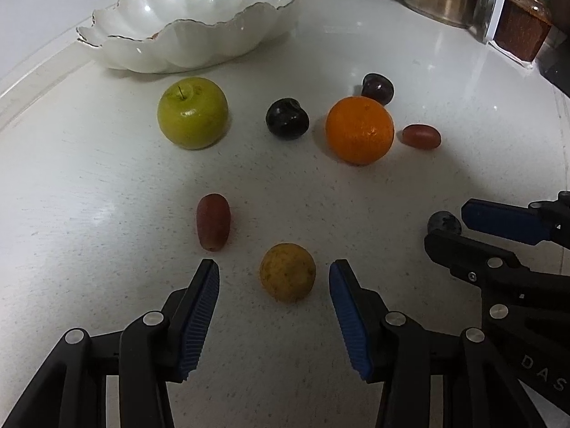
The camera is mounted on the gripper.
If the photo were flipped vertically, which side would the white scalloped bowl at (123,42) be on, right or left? Left
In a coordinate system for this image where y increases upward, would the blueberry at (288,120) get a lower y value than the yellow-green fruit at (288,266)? No
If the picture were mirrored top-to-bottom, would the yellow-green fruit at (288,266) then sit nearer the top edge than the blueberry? Yes
